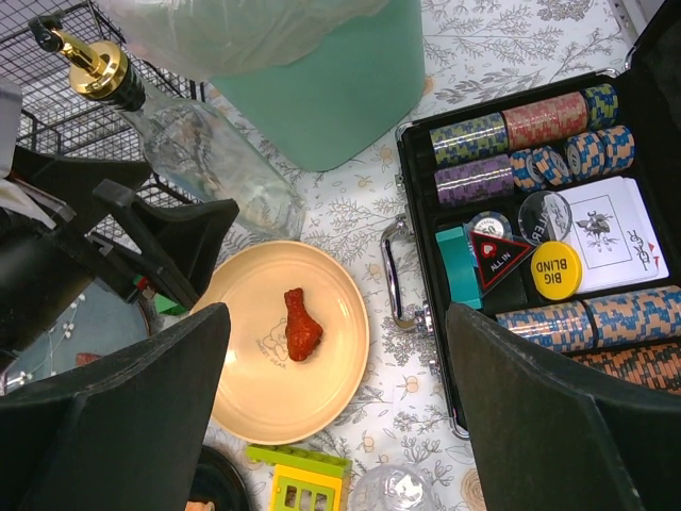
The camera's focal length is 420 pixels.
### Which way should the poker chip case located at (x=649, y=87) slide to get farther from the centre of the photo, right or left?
Right.

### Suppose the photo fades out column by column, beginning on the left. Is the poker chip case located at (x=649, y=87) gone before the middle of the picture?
No.

